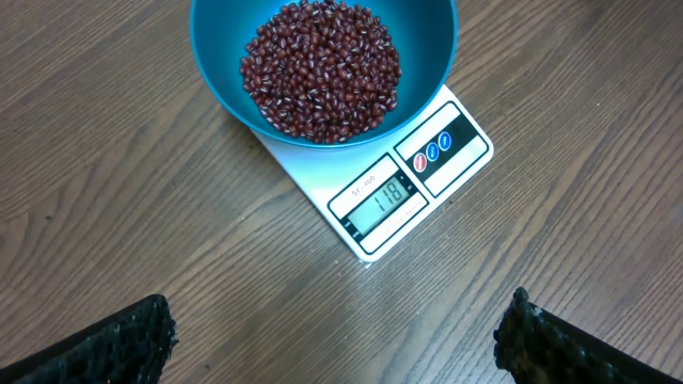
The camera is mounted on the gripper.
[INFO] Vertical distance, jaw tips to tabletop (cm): 20
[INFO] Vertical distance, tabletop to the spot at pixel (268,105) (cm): 5
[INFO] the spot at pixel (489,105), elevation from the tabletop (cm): 0
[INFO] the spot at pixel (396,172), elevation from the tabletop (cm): 2
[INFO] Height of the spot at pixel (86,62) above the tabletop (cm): 0
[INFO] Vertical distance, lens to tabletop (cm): 30
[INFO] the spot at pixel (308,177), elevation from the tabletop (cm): 2
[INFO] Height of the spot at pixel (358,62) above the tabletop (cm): 5
